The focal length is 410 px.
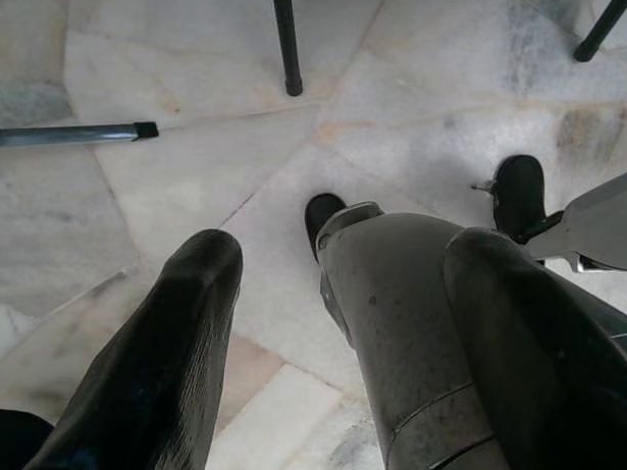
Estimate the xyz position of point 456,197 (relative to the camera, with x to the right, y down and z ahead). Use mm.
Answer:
(209, -55, 593)

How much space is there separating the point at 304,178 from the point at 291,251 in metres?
0.11

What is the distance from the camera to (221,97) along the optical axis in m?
0.57

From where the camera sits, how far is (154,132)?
57.1cm

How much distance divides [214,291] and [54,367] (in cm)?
69.0

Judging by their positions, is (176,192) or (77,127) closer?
(77,127)

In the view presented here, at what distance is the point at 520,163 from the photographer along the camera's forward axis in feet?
1.89

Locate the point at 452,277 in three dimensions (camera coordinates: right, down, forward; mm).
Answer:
(33, 10, 97)

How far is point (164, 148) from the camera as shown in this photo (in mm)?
577

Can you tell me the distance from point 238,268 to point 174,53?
21.91 inches

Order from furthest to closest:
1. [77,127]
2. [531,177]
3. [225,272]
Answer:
[531,177]
[77,127]
[225,272]

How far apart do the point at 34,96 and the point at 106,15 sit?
15.3cm

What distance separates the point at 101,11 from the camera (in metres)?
0.54

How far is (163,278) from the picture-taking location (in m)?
0.07

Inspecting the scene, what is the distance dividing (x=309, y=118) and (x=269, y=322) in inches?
11.93

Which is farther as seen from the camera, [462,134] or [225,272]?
[462,134]

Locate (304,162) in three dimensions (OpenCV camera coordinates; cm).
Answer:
(-1.3, -10.3, 58.2)

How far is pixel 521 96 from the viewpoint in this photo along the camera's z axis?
22.73 inches

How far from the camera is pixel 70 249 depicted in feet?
1.95

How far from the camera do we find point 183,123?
1.880ft

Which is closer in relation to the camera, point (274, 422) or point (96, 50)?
point (96, 50)

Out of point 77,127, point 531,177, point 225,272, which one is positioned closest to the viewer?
point 225,272

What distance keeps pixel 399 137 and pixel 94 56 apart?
0.44 m
